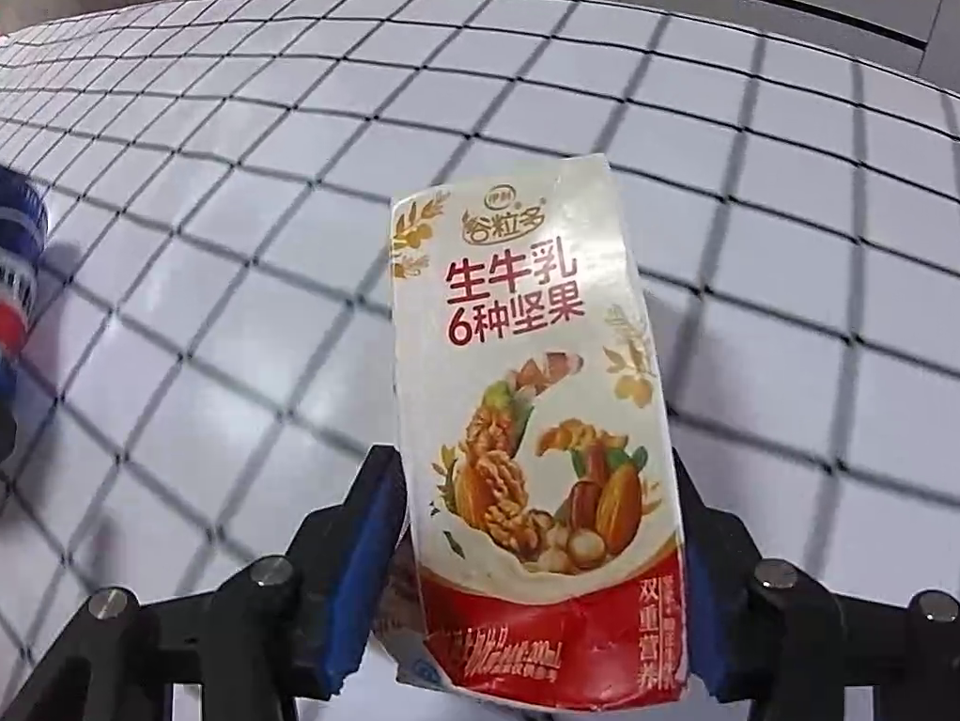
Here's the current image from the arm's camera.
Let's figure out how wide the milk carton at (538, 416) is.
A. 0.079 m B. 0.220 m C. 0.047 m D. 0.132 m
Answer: C
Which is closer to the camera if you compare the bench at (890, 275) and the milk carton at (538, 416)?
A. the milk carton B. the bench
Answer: A
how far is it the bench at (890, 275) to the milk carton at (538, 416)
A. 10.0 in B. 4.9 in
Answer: B
